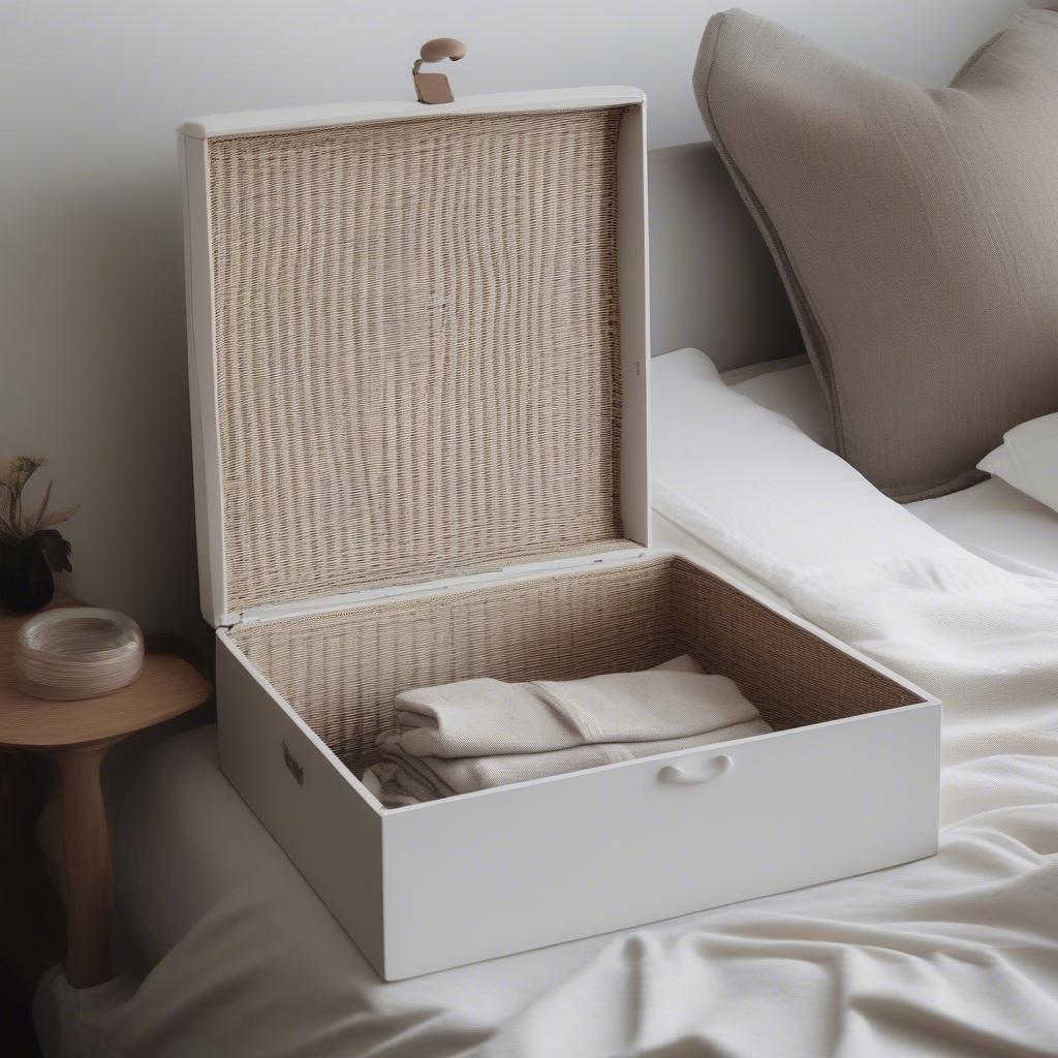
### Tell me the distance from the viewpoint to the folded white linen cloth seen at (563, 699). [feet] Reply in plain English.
The folded white linen cloth seen at (563, 699) appears at a camera distance of 5.8 feet.

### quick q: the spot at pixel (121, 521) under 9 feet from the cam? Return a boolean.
true

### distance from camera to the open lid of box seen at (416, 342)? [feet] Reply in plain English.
The open lid of box seen at (416, 342) sits 6.3 feet from the camera.

